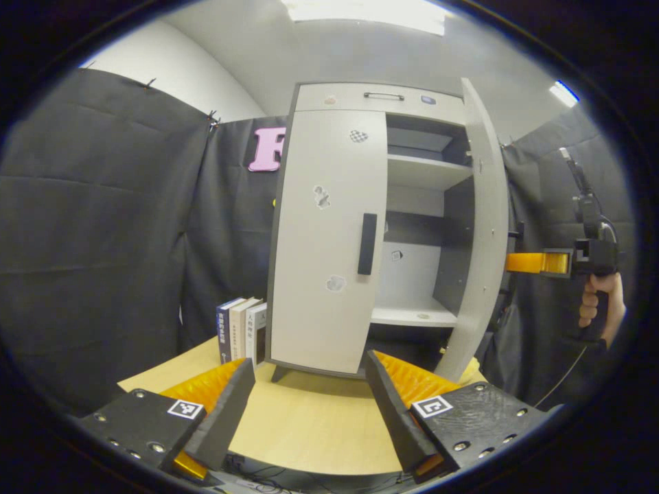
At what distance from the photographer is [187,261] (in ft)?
3.81

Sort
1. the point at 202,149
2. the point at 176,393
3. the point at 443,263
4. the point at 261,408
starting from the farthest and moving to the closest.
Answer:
1. the point at 202,149
2. the point at 443,263
3. the point at 261,408
4. the point at 176,393

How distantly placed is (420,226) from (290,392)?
83.8 centimetres

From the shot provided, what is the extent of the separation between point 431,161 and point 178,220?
1318 mm

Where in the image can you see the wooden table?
[309,425]

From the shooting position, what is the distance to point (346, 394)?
599 millimetres

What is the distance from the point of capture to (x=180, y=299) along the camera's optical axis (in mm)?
1126

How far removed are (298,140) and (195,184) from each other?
979 mm

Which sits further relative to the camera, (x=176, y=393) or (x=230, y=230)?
(x=230, y=230)

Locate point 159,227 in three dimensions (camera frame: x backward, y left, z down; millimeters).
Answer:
(-946, 933, -133)

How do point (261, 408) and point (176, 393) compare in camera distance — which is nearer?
point (176, 393)

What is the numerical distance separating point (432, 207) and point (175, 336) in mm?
1631

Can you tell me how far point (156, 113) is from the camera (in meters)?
0.72

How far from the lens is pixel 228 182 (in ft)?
3.83

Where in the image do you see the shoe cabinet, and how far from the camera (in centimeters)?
(343, 233), 55.2 centimeters

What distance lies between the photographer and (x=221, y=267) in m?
1.16

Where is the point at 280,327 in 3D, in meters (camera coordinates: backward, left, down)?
(-0.593, 0.140, 0.270)

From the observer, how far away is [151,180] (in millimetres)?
841

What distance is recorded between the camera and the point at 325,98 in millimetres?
546
